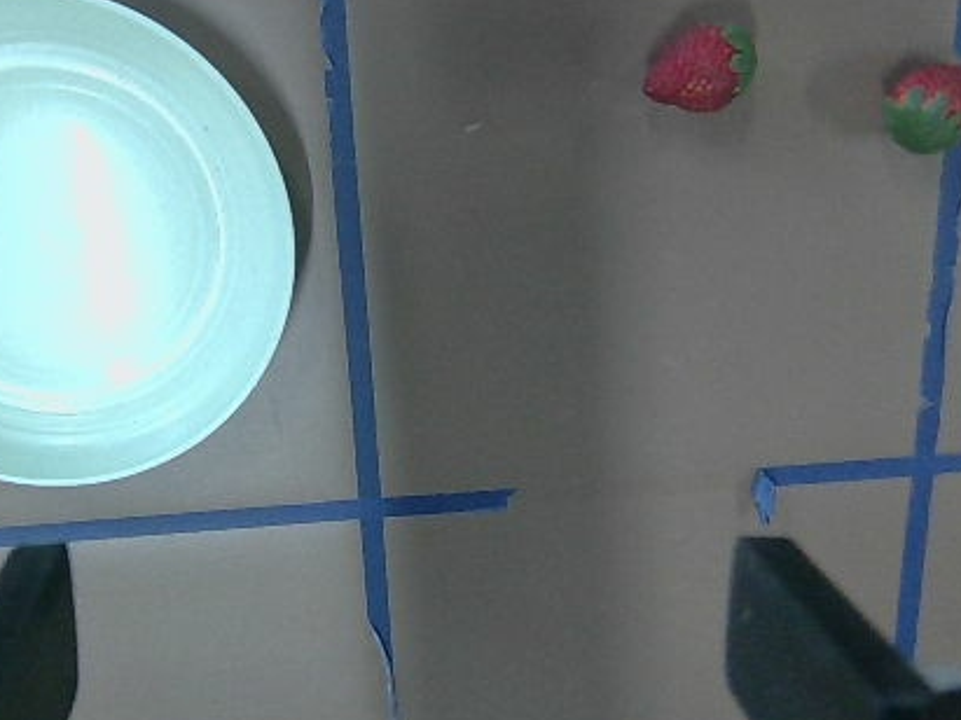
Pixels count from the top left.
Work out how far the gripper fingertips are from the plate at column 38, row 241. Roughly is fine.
309 mm
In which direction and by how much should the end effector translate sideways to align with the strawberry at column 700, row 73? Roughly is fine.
right by 118 mm
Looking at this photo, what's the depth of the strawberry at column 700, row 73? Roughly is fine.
388 mm
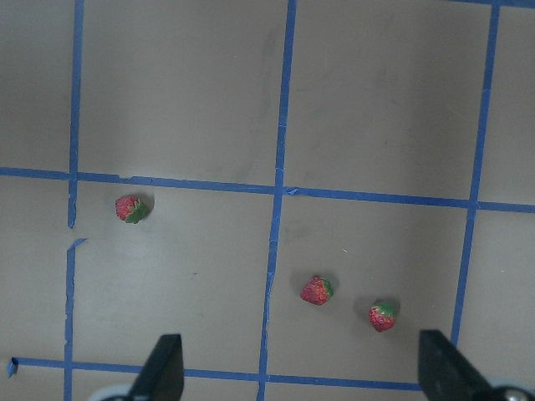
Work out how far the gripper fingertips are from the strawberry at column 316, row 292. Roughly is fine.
296 mm
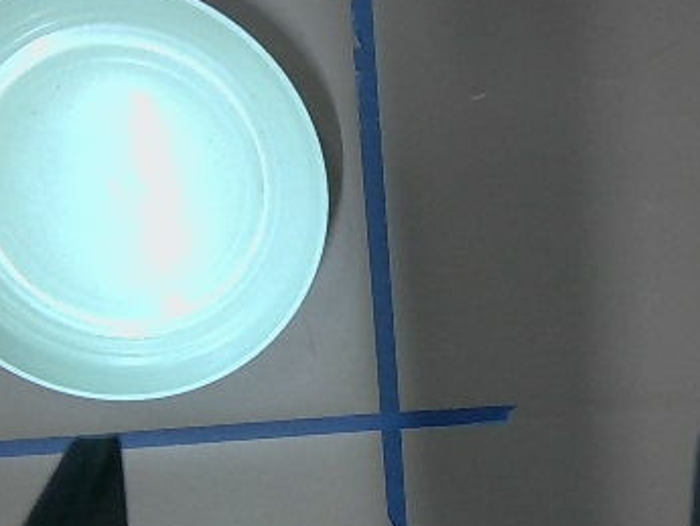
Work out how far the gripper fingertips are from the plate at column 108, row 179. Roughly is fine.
314 mm
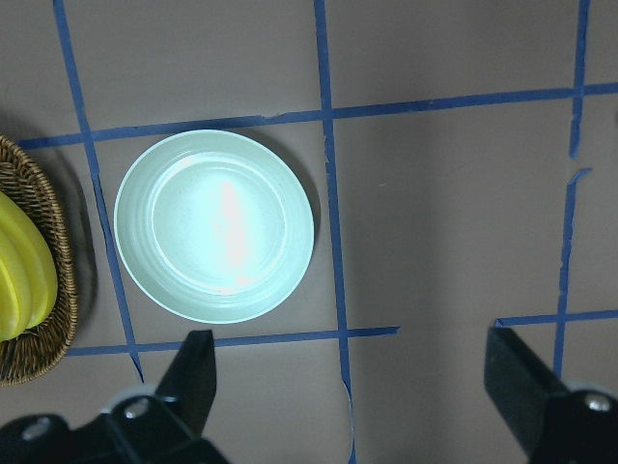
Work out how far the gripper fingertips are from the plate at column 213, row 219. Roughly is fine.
327 mm
